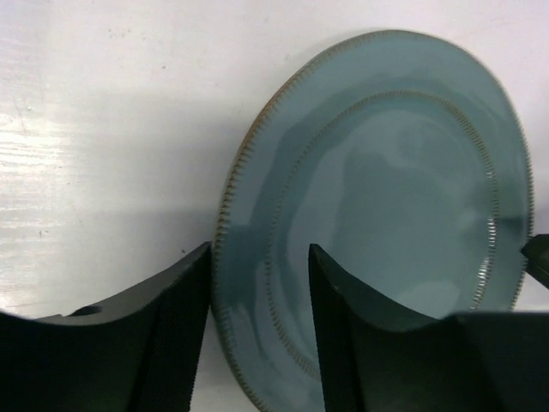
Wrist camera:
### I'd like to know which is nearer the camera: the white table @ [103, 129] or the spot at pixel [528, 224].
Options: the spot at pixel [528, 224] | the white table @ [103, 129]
the white table @ [103, 129]

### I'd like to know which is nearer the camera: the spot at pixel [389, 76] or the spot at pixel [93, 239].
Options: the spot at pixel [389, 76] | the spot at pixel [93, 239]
the spot at pixel [93, 239]

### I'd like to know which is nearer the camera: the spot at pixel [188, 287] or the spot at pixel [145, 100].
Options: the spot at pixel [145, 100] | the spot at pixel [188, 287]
the spot at pixel [188, 287]

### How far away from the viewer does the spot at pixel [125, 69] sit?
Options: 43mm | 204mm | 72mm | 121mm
121mm

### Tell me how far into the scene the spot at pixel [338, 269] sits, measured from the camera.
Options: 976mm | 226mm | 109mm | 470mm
109mm

